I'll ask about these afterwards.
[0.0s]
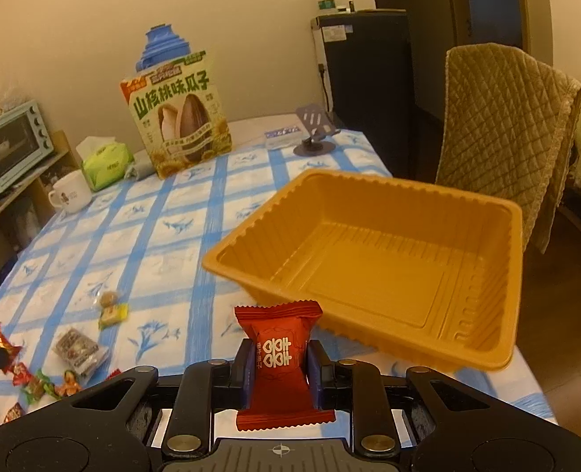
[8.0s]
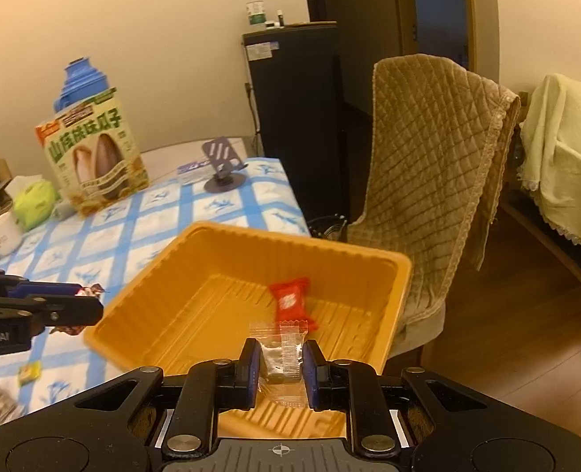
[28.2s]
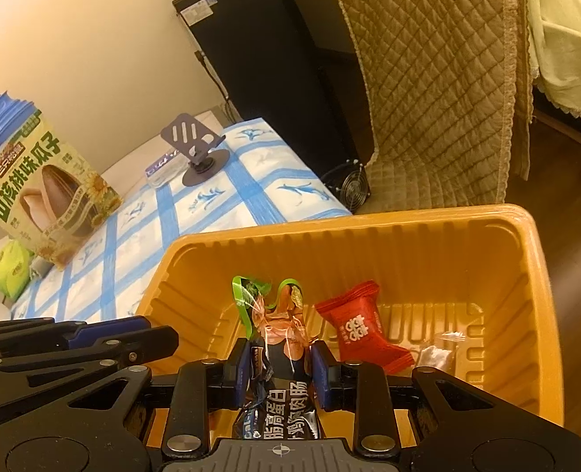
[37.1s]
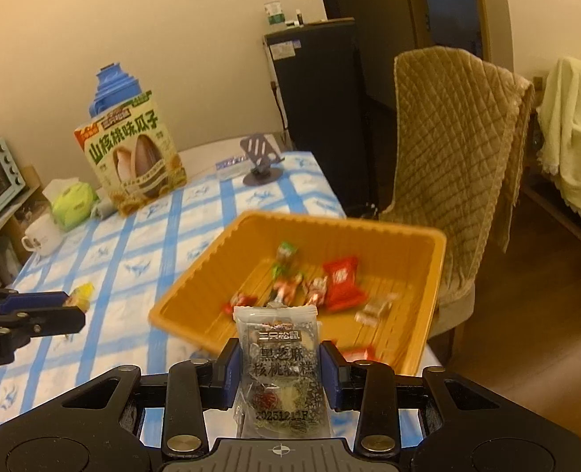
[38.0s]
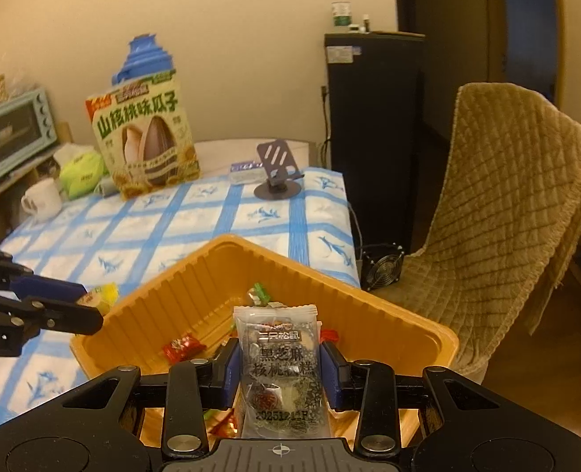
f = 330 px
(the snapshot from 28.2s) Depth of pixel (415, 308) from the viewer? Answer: Approx. 21.5 cm
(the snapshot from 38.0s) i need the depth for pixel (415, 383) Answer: Approx. 8.3 cm
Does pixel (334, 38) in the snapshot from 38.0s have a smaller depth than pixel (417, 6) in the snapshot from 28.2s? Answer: Nope
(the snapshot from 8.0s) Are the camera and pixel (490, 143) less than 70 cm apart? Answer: Yep
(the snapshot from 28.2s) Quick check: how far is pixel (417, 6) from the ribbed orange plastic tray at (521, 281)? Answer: Approx. 55.5 cm
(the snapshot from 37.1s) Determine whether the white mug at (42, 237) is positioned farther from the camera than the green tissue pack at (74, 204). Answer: Nope
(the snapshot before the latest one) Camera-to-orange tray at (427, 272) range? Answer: Approx. 30.4 cm
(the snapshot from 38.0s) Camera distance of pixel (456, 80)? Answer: Approx. 238.0 cm
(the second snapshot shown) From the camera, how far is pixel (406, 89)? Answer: Approx. 71.4 cm
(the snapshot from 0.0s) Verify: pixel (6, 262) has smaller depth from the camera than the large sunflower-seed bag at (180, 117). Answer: Nope
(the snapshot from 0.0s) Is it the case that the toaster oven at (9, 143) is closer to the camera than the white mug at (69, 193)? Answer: Nope
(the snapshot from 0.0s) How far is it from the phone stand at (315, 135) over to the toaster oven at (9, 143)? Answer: Approx. 132.5 cm
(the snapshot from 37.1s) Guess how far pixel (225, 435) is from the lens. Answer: Approx. 26.5 cm
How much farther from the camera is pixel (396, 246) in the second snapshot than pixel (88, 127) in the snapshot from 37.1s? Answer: 33.2 cm
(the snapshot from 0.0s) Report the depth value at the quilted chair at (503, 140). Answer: Approx. 64.5 cm
